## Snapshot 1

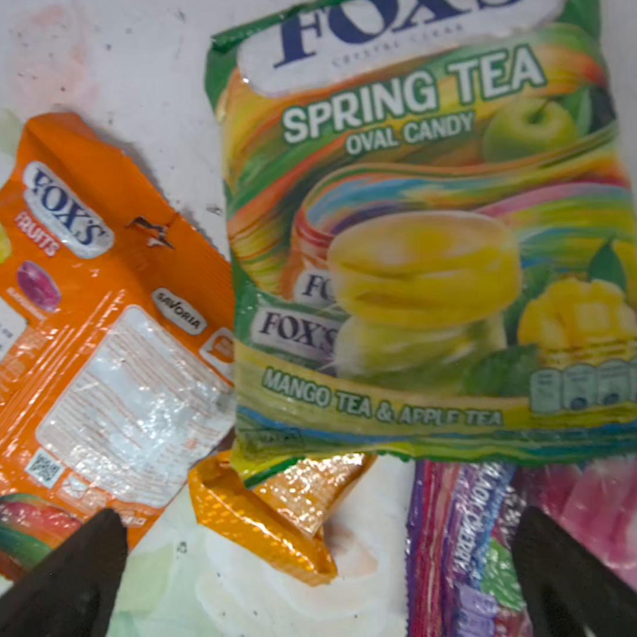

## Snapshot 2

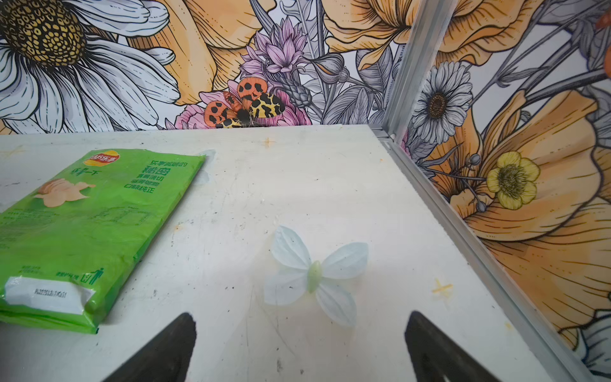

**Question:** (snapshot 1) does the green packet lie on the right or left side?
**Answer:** Right.

